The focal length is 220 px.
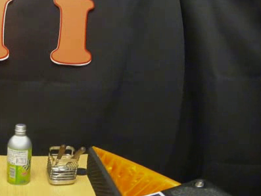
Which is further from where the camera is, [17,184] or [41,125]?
[41,125]

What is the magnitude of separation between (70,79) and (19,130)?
0.369 metres

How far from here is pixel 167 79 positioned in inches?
37.99

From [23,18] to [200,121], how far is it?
0.876 metres

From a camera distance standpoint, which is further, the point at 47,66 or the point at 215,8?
the point at 215,8

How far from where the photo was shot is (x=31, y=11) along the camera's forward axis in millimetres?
683

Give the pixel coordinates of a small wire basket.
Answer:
(63, 166)

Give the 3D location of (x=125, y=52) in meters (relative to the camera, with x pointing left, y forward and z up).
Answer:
(0.017, 0.874, 0.207)

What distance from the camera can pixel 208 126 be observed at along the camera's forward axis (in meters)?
0.892

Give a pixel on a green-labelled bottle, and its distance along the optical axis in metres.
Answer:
(20, 155), 0.453 metres

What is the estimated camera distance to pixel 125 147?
92.2 cm

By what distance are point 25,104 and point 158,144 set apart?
24.55 inches

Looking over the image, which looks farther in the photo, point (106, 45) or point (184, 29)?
point (184, 29)

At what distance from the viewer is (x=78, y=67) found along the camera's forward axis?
2.596ft

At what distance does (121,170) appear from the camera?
124mm

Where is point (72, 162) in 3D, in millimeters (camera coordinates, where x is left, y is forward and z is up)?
(133, 526, -192)

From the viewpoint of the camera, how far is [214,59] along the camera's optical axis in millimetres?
874

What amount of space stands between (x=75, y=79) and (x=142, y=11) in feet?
1.496

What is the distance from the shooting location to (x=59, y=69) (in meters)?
0.759
